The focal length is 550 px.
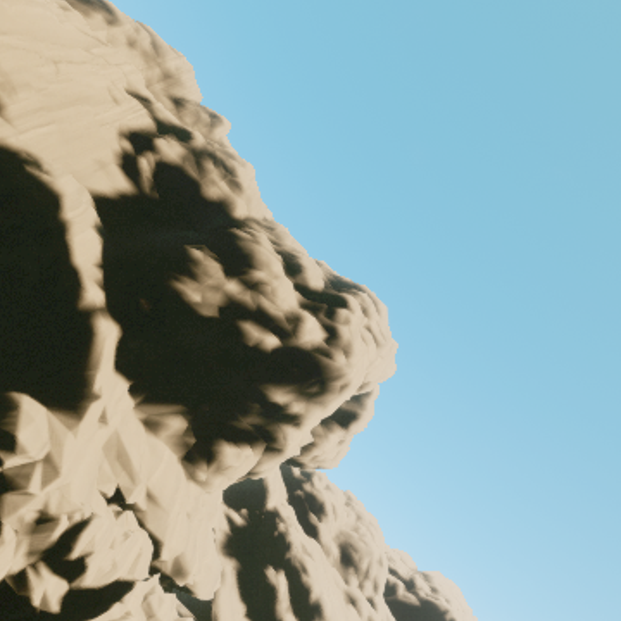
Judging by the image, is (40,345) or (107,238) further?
(107,238)

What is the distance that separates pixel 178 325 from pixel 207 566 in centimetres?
996

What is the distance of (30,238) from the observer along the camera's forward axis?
21383mm

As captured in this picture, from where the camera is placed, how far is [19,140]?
2275 cm

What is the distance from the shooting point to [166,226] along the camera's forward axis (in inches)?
1185

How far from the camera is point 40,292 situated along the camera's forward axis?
2115 centimetres

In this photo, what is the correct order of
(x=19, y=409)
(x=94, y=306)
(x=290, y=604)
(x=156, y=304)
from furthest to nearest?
(x=290, y=604) → (x=156, y=304) → (x=94, y=306) → (x=19, y=409)

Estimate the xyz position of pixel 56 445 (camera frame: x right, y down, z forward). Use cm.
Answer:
(-836, 425, 1858)

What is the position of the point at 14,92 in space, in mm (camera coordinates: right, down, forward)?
(-12869, -9499, 22443)

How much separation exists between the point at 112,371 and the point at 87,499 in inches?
197

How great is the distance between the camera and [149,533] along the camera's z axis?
70.5 ft

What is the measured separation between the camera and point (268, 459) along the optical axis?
2837 centimetres

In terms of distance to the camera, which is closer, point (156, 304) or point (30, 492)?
point (30, 492)

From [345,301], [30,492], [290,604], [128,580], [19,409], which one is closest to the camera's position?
[30,492]

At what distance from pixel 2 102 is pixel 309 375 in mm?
18523

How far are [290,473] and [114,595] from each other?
40.9 m

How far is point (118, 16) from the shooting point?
35.0m

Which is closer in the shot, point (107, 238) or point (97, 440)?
point (97, 440)

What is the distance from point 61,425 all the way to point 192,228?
14954 mm

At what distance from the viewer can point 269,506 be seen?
50.6 m

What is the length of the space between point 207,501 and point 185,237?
1225cm

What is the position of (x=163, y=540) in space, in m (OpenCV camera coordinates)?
(-5.53, 8.27, 21.65)

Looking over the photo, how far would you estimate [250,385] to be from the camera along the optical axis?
26510mm
